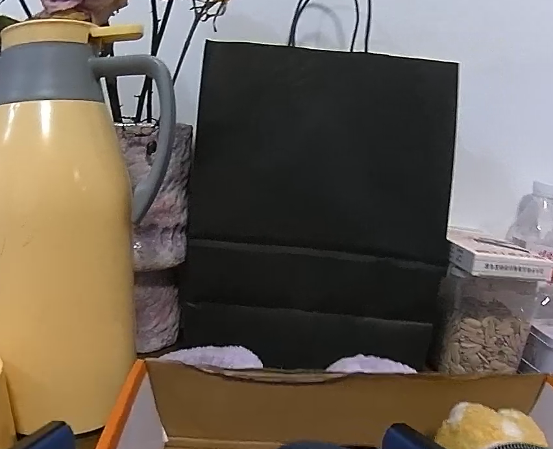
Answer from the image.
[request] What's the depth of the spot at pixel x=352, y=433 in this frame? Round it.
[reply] ~33 centimetres
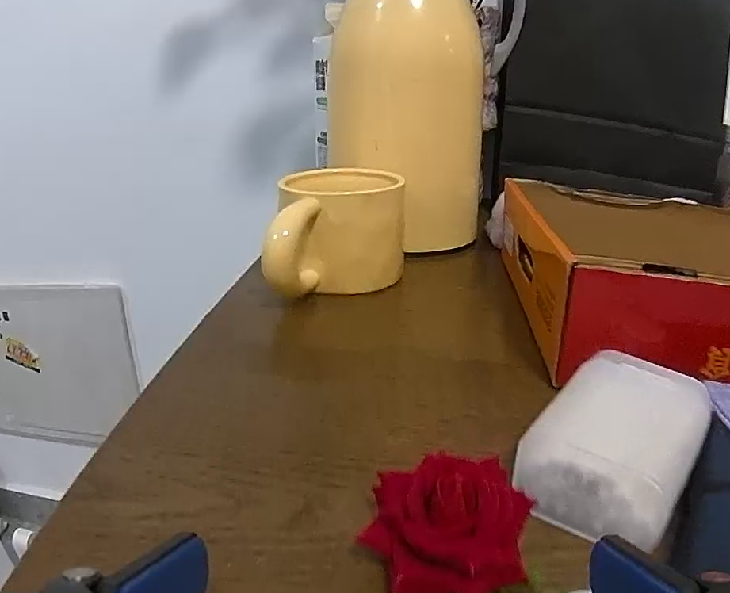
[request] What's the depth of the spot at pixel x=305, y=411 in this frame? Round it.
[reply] ~29 centimetres
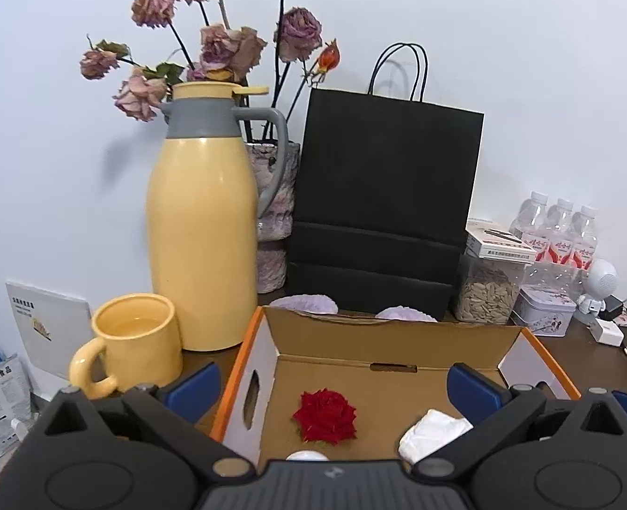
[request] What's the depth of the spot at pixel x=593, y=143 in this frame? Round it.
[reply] ~48 centimetres
